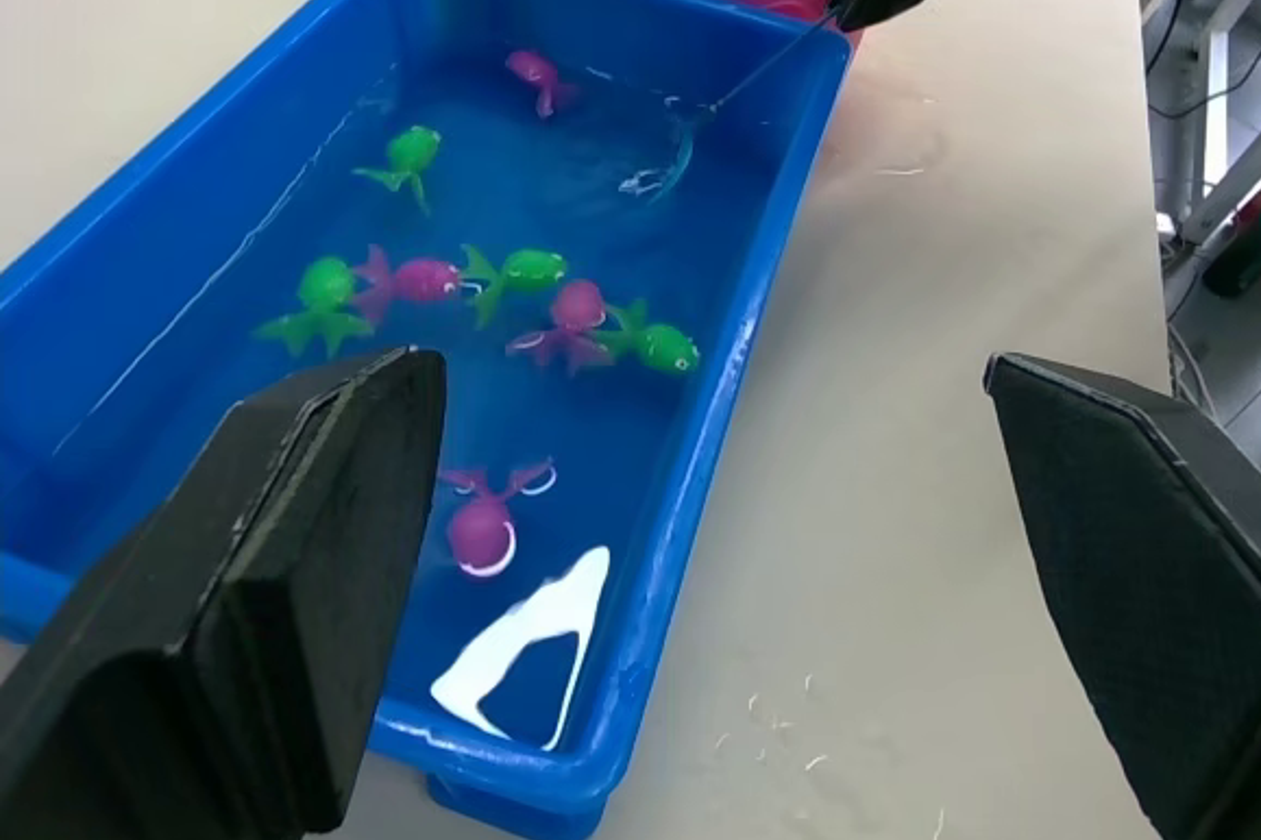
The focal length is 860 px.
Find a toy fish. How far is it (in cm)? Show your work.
Position in the image: (327, 286)
Opposite edges: (292, 356), (356, 281)
Span in the image = √((356 - 292)² + (356 - 281)²) = 99 px
Real span ≈ 3.2 cm
Depth = focal length · real span / span in the image = 860 · 3.2 / 99 = 27.8 cm
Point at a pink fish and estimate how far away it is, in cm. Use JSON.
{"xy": [423, 277], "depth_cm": 29.5}
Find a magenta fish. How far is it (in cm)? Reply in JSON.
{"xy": [578, 307], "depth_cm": 29.7}
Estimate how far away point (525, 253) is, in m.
0.31
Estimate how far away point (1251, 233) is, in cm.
121.9
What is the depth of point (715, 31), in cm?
34.2
